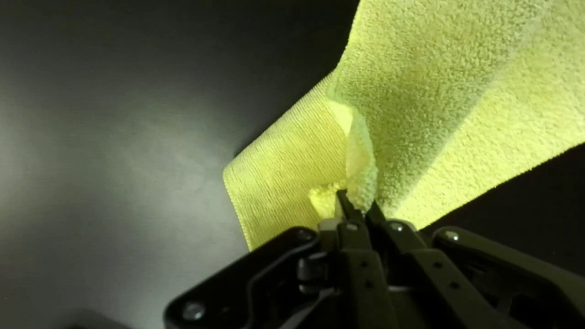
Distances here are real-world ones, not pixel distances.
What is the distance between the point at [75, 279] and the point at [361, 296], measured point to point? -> Measured point to point, the point at [75, 279] and the point at [361, 296] are 35 cm apart.
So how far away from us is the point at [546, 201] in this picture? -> From the lens, the point at [546, 201] is about 26 cm away.
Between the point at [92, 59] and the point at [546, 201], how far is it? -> The straight-line distance between the point at [546, 201] and the point at [92, 59] is 36 cm.
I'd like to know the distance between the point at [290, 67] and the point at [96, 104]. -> The distance separating the point at [290, 67] and the point at [96, 104] is roughly 15 cm.
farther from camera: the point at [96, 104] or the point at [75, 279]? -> As for the point at [96, 104] and the point at [75, 279], the farther away is the point at [75, 279].
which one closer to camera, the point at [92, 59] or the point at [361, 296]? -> Of the two, the point at [92, 59] and the point at [361, 296], the one nearest the camera is the point at [361, 296].
